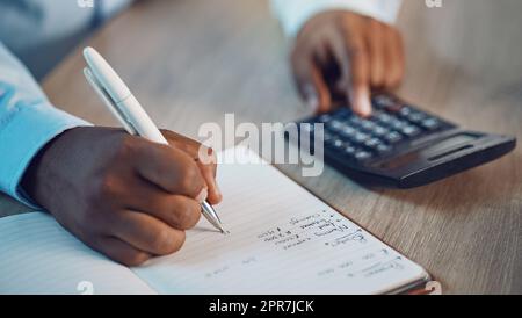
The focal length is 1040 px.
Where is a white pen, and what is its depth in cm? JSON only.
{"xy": [130, 110], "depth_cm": 57.1}
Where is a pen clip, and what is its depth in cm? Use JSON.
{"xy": [109, 101], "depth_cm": 57.3}
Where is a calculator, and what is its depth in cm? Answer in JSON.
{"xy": [401, 144], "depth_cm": 67.0}
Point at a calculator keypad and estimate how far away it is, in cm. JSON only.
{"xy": [376, 129], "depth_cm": 69.5}
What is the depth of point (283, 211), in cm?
60.8
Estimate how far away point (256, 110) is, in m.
0.766
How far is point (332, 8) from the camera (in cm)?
85.1
